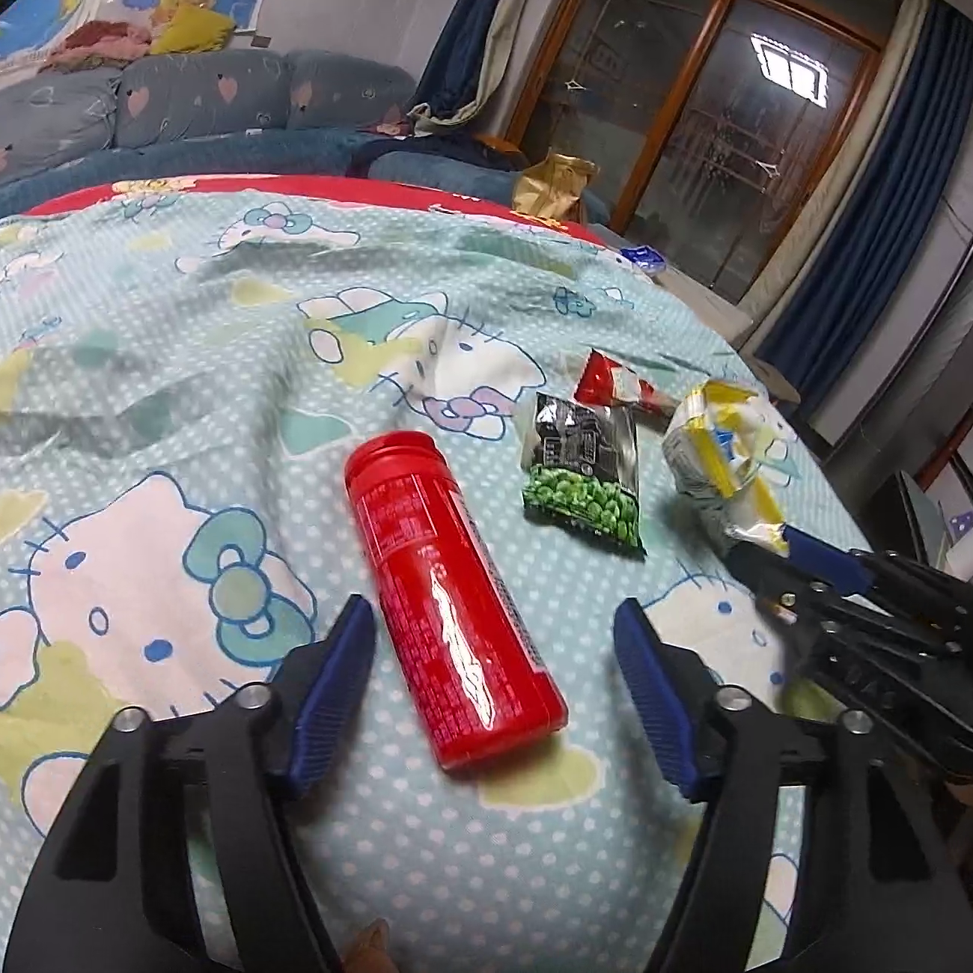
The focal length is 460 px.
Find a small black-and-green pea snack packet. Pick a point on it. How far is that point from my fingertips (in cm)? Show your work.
Where the fingertips would meet: at (495, 612), depth ≈ 13.1 cm
Small black-and-green pea snack packet: at (580, 450), depth ≈ 17.4 cm
Ahead = object depth - fingertip depth = 17.4 - 13.1 = 4.3 cm
Right of the fingertips ≈ 3.3 cm
Down from the fingertips ≈ -5.1 cm
Distance = sqrt(ahead^2 + right^2 + down^2) = sqrt(4.3^2 + 3.3^2 + (-5.1)^2) = 7.4 cm
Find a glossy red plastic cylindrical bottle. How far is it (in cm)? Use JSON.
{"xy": [484, 694], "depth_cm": 8.9}
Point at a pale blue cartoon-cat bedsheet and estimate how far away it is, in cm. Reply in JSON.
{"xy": [139, 390], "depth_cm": 12.8}
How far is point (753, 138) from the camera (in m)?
1.494
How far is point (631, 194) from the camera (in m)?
1.954
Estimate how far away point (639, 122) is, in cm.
174.0
